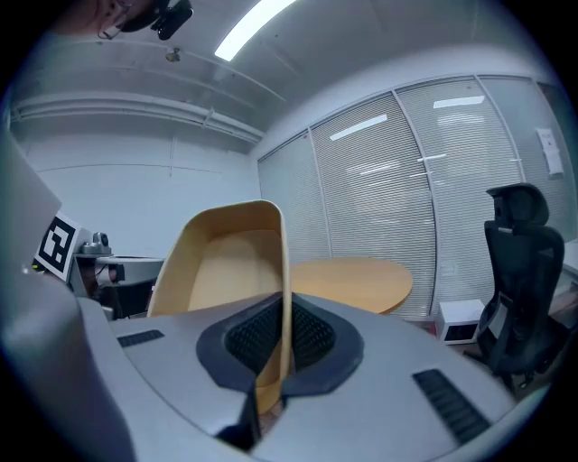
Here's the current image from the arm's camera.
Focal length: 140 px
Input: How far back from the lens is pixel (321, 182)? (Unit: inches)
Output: ~61.2in
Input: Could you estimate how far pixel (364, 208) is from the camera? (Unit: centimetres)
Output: ~127.8cm
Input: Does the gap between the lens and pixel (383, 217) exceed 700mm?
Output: yes
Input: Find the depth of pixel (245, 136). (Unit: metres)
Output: ~1.995m
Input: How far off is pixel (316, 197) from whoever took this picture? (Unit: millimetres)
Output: ~1628mm
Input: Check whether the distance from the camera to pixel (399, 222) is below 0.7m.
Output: no
